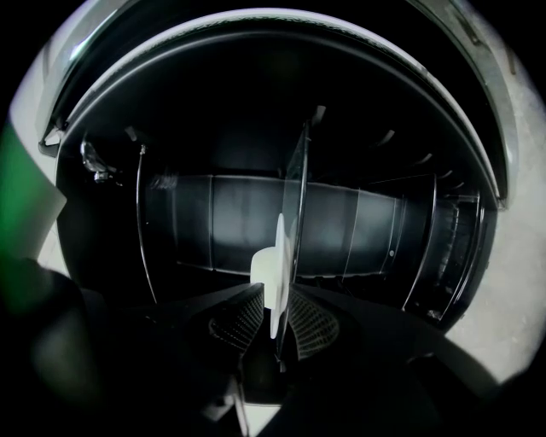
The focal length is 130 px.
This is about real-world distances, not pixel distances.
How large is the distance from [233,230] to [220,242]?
5.7cm

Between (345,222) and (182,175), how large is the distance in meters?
0.488

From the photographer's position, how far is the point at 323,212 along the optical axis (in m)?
0.336

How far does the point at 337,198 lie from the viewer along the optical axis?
0.330 m

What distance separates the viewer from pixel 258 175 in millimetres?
314

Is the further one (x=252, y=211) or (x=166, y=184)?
(x=252, y=211)

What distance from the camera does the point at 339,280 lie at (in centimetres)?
36.2

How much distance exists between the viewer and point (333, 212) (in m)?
0.337

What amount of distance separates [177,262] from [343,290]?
20.85 inches

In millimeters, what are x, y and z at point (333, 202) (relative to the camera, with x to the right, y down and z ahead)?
(157, -43, 332)

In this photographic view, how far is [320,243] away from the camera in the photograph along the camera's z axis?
0.353m

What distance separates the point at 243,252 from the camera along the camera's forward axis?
356 mm

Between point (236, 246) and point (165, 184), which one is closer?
point (165, 184)

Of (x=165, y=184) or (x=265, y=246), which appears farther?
(x=265, y=246)

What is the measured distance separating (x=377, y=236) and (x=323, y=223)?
0.674 ft

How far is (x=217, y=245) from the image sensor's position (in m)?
0.353

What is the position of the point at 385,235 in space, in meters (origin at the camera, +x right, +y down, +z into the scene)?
(0.369, 0.058, 0.355)
